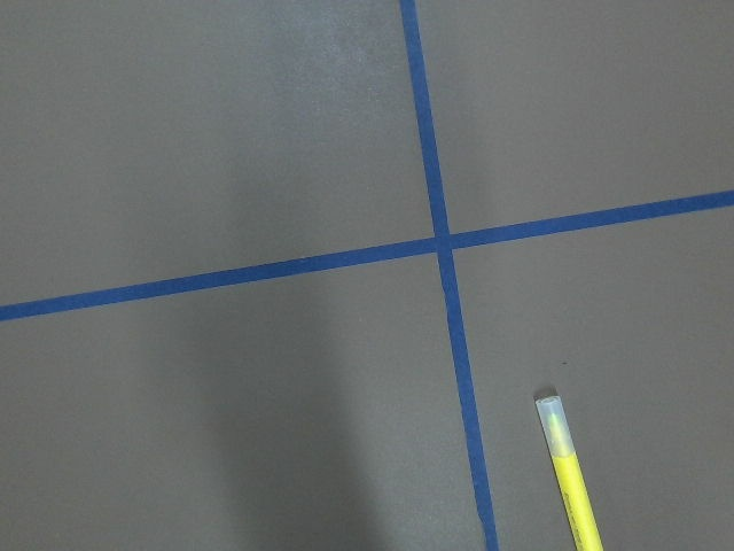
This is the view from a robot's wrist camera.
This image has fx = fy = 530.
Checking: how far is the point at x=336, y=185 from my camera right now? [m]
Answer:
0.353 m
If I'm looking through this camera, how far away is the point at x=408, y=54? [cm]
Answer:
35.2 cm
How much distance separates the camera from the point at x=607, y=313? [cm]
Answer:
34.6 cm
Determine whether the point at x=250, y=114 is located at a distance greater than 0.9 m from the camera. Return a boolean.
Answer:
False
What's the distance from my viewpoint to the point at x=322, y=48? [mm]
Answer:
354 mm
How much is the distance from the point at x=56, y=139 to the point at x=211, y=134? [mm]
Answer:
107 mm
